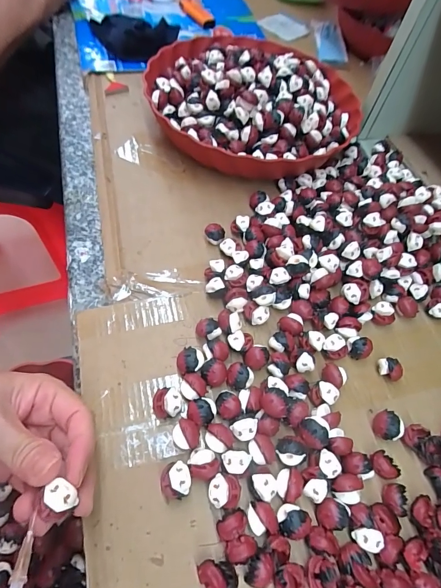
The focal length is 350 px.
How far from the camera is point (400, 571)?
212 millimetres

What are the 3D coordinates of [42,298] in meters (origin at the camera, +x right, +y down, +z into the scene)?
(-0.472, 0.012, 0.930)

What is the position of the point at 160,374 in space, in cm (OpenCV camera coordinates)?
(-4.5, 6.1, 26.3)

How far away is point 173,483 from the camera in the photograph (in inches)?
8.47

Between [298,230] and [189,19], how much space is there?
460 mm

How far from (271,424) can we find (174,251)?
0.572ft

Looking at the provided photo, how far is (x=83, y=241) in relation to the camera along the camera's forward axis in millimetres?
327

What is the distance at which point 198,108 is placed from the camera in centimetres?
36.8

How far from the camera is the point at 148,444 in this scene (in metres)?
0.239

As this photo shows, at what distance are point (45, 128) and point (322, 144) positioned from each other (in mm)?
509

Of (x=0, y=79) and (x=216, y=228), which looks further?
(x=0, y=79)

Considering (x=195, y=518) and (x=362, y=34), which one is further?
(x=362, y=34)

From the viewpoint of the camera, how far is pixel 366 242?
1.071ft

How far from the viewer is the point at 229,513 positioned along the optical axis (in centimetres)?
21.8

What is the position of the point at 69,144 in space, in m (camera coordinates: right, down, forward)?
(-0.171, -0.169, 0.395)

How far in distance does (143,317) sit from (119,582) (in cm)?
16.9

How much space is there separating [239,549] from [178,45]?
498mm

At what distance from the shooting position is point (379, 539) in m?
0.211

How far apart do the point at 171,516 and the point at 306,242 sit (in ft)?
0.774

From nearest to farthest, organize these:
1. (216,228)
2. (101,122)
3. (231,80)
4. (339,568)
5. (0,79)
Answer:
1. (339,568)
2. (216,228)
3. (231,80)
4. (101,122)
5. (0,79)

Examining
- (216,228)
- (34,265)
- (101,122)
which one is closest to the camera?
(216,228)

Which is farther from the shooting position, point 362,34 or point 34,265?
point 34,265

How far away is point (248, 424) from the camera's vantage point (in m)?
0.234
